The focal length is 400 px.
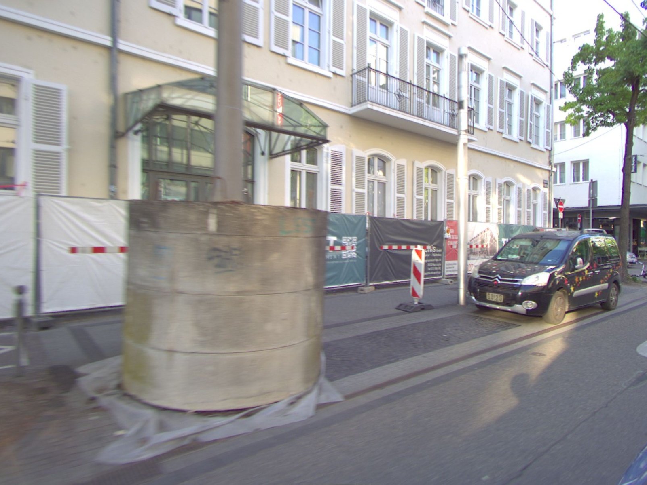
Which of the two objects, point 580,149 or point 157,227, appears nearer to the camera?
point 157,227

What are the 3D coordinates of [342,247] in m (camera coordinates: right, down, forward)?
(0.49, 0.13, 10.05)

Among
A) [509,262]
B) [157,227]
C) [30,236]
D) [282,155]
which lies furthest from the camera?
[282,155]

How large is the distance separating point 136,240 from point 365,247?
329 inches

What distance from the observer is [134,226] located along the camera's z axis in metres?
3.91

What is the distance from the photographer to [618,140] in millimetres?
26790

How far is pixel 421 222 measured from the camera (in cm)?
1196

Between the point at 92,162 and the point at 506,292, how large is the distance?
26.2 ft

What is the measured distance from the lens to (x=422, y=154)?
43.5 ft

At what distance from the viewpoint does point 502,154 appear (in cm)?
1632

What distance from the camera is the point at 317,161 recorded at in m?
10.9

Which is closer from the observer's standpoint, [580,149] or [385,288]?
[385,288]

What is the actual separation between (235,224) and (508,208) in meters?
16.4

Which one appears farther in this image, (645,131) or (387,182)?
(645,131)

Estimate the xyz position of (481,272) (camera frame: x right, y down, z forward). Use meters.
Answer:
(3.24, 0.60, 8.08)

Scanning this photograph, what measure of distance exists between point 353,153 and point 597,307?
714 cm

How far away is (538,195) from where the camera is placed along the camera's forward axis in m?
19.0

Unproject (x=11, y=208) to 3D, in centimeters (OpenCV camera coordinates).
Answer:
(-456, -48, 611)

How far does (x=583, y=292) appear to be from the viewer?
7.81m

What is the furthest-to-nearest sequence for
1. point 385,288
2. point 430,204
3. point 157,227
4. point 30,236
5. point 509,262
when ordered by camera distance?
point 430,204, point 385,288, point 509,262, point 30,236, point 157,227

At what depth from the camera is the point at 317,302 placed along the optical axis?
8726 mm

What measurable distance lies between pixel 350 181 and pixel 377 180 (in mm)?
1252

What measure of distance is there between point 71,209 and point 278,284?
4.68m
